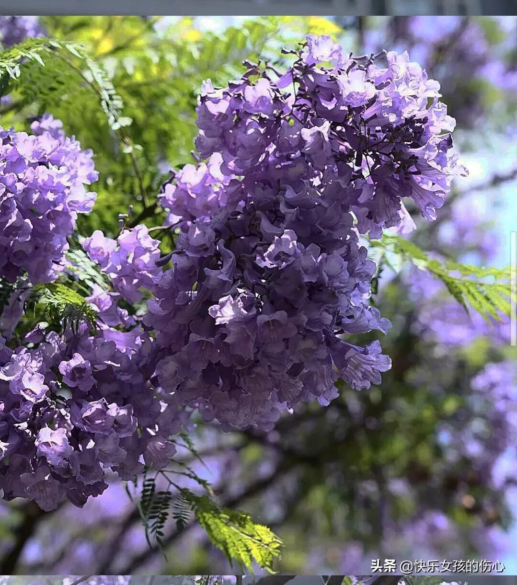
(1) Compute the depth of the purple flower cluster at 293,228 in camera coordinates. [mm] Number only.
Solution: 716
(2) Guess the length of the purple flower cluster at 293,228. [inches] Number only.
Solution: 11.0
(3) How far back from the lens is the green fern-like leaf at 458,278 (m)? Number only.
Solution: 0.938
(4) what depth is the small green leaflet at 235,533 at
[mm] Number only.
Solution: 838
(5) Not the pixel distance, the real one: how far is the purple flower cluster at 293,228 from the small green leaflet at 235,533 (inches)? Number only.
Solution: 10.3
